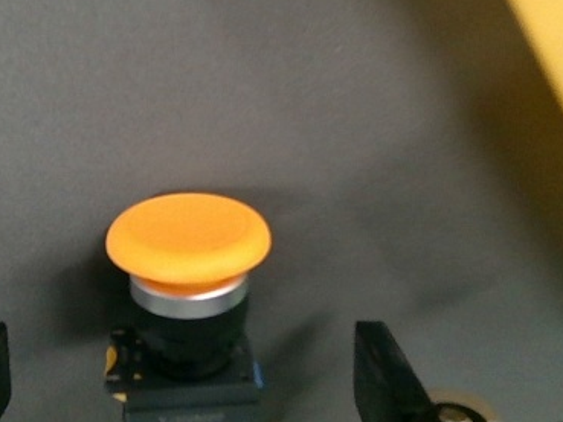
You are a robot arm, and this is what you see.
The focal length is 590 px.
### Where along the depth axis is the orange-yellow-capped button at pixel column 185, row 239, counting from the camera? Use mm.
about 143 mm

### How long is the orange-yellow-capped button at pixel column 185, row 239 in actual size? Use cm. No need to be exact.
about 4 cm

